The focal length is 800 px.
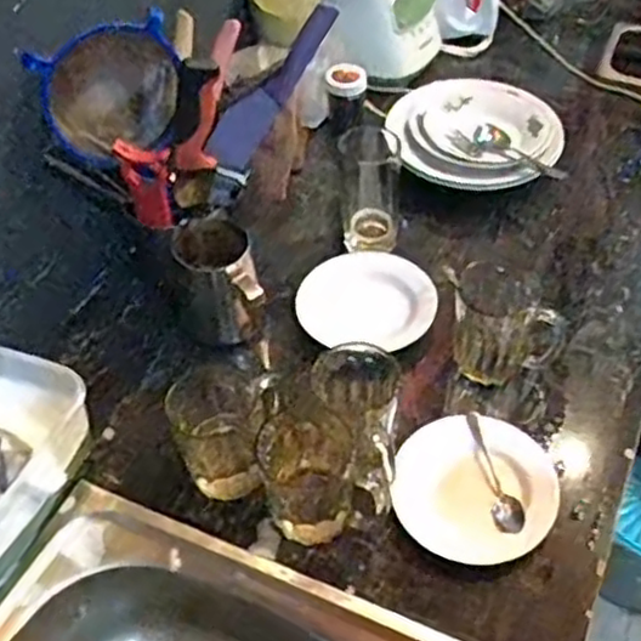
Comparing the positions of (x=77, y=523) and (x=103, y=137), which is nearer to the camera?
(x=77, y=523)

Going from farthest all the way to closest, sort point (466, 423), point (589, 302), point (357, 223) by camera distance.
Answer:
point (357, 223)
point (589, 302)
point (466, 423)

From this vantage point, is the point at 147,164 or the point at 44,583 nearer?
the point at 44,583

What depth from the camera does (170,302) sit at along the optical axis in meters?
0.84

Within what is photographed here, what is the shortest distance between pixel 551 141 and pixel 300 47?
39.6cm

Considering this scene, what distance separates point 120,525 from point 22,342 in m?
0.22

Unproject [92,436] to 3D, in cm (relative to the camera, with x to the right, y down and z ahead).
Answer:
(-21.5, 11.1, 78.5)

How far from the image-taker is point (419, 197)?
37.73 inches

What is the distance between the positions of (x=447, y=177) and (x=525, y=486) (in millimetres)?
415

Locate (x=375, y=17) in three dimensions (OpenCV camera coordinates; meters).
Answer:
(0.077, -0.413, 1.091)

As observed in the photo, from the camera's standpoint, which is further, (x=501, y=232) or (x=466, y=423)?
(x=501, y=232)

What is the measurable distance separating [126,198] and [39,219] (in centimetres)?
8.4

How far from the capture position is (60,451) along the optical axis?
0.69 m

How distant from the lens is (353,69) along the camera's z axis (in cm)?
105.3

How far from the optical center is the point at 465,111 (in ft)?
3.46

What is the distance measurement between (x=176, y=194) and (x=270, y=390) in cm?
23.2

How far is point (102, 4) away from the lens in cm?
79.7

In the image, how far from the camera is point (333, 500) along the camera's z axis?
700mm

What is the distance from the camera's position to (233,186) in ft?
2.73

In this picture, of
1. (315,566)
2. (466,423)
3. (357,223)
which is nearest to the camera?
(315,566)

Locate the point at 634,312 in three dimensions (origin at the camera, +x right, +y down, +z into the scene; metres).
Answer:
(0.342, -0.008, 0.843)

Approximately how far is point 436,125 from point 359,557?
59.3cm

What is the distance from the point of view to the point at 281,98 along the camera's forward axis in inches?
31.08
